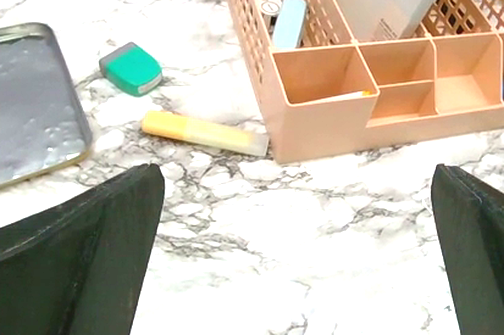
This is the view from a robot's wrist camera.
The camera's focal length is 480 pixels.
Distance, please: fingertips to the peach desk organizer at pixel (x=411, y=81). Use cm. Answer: 38.0
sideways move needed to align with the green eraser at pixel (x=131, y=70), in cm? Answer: left: 17.8
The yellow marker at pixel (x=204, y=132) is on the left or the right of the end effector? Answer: left
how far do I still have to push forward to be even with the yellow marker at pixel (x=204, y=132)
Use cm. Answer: 19.4
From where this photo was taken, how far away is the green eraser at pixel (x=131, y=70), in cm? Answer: 47.3
